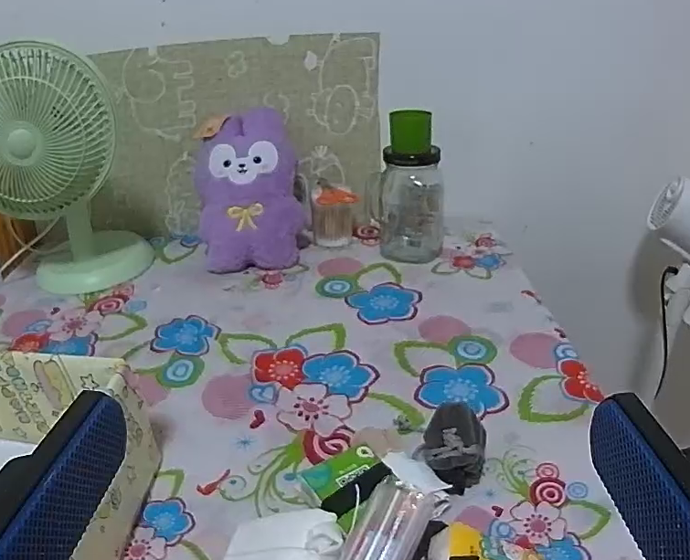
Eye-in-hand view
I need the actual distance from the spot at 252,439 to the spot at 179,265, not the on-screen one. I need it in mm. Roughly is fine.
367 mm
What depth does the camera see the spot at 114,169 at? I need it in mm. Roughly is fine.
796 mm
The spot at 84,345 nearer to the lens than the spot at 104,235?
Yes
Need depth of the spot at 252,439 from the camera. I need it in mm. Roughly is fine.
440 mm
Kindly provide the distance between the spot at 114,169 and the spot at 152,109. I need it in mm. Roughly is fine.
113 mm
Estimate the distance between the camera and the spot at 49,251. I need it in mm. Roughly is fine.
745 mm
The spot at 152,109 — depth? I need it in mm. Roughly is fine.
760 mm
In this picture, how far from the camera is the spot at 179,265? I need it in mm. Roughly is fine.
741 mm
